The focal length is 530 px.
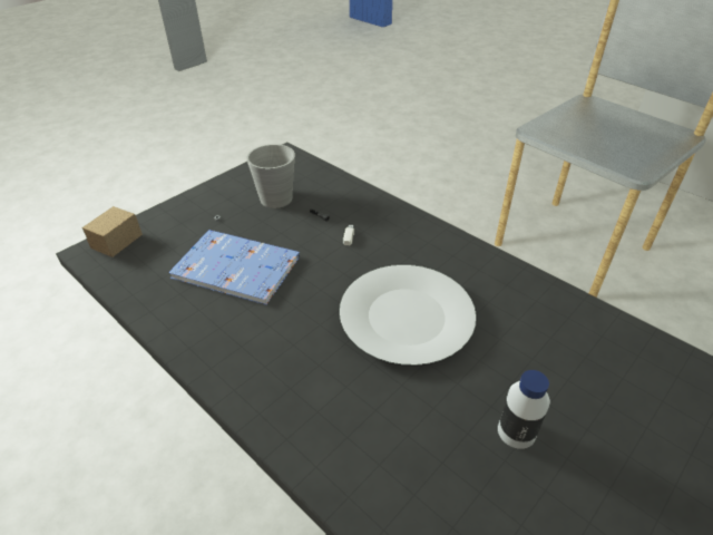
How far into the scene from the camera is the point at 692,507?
58.8cm

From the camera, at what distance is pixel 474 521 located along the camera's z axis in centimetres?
57.9

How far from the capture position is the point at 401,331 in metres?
0.777

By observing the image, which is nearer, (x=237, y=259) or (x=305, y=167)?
(x=237, y=259)

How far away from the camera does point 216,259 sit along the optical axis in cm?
88.7

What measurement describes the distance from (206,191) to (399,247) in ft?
1.356

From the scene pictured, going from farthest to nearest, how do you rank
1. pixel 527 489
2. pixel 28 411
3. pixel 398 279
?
1. pixel 28 411
2. pixel 398 279
3. pixel 527 489

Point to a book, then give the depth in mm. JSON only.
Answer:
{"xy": [235, 266], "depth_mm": 872}

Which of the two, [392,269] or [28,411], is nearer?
[392,269]

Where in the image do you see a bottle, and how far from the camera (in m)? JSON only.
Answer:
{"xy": [525, 410], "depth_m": 0.595}

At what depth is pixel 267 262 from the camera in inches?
34.64

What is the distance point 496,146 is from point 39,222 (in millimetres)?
1994

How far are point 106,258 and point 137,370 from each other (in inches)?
29.71

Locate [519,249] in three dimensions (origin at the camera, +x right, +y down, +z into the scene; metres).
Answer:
(0.600, -0.068, 1.959)

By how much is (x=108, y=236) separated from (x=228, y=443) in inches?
28.11

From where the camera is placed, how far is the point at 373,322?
0.790 meters

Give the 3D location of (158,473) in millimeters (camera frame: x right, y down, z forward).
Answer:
(-492, 511, 1325)

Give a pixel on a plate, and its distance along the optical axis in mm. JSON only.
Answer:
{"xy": [407, 314], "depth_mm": 801}

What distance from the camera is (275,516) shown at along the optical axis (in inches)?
48.98

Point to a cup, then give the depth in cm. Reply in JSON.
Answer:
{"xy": [273, 178], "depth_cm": 96.1}

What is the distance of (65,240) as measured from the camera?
2.017 m
